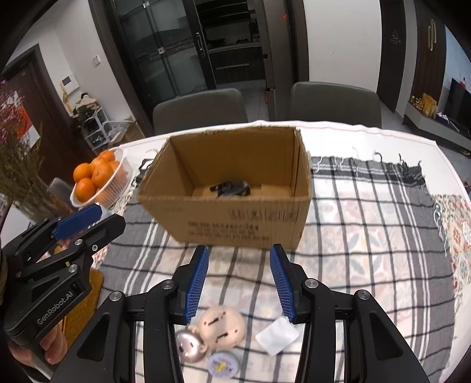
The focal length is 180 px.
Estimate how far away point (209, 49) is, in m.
2.179
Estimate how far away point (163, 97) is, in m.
1.357
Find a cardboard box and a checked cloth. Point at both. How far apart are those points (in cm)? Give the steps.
Cardboard box: at (265, 157), depth ≈ 32.2 cm
Checked cloth: at (370, 234), depth ≈ 28.0 cm
Gap across the image ≈ 25.2 cm
Depth gap = 32.2 − 28.0 = 4.2 cm
Total distance = √(gap across the image² + depth gap²) = √(25.2² + 4.2²) = 25.5 cm
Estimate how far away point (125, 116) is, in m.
1.389
